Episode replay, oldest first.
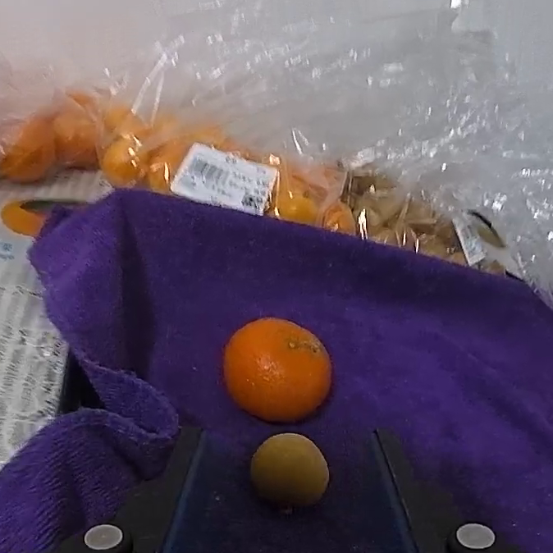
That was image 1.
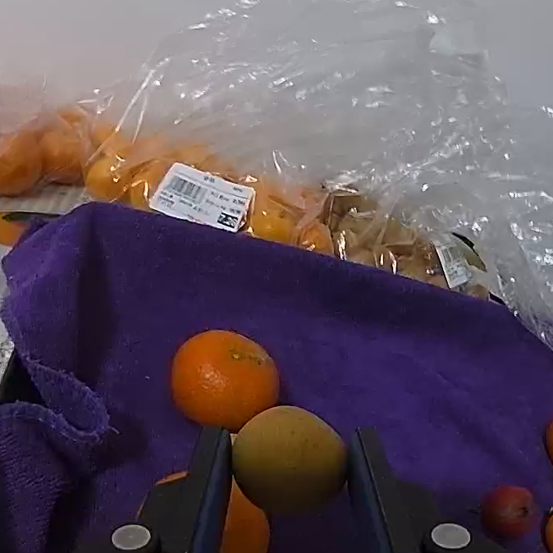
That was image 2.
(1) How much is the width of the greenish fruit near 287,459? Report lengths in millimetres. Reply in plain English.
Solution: About 25 mm across.
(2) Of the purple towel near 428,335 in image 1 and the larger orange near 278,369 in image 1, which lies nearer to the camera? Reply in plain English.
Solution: The larger orange, by the look of it.
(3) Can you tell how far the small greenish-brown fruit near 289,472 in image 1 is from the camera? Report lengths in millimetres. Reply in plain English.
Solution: The depth is 159 mm.
